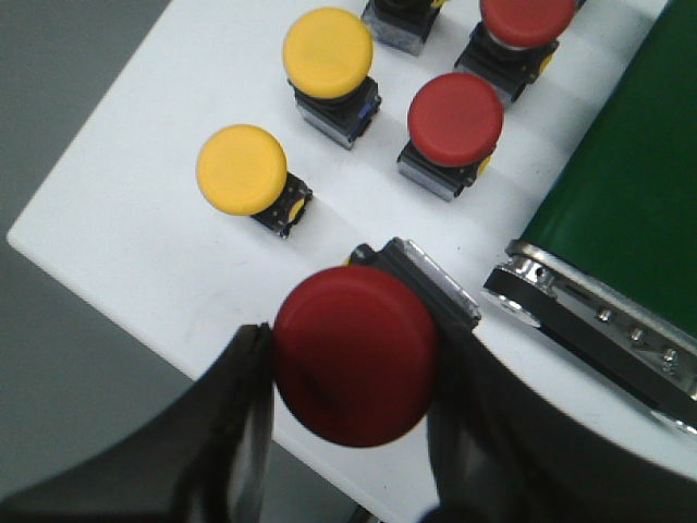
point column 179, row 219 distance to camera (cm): 30
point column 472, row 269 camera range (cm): 28
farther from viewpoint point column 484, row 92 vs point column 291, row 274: point column 291, row 274
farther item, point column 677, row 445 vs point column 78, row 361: point column 78, row 361
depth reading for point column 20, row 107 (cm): 111
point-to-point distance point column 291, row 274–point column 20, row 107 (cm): 109
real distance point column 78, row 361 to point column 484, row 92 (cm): 107
